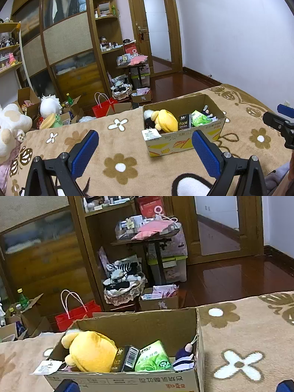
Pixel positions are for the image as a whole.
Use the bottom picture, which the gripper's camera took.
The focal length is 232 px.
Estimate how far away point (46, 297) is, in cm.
150.6
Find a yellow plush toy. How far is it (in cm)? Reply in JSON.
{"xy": [92, 348], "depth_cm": 34.4}
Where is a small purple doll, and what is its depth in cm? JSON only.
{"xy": [185, 356], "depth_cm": 35.5}
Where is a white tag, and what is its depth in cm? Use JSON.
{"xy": [46, 366], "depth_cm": 31.1}
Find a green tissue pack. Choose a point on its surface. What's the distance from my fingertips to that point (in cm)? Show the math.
Where the fingertips would meet: pixel (180, 378), depth ≈ 12.9 cm
Green tissue pack: pixel (154, 356), depth ≈ 33.3 cm
Ahead = object depth − fingertip depth = 33.3 − 12.9 = 20.4 cm
Right of the fingertips ≈ -3.5 cm
Down from the fingertips ≈ 2.4 cm
Distance = √(ahead² + right² + down²) = √(20.4² + (-3.5)² + 2.4²) = 20.8 cm
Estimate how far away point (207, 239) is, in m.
2.079
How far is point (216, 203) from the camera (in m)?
1.924
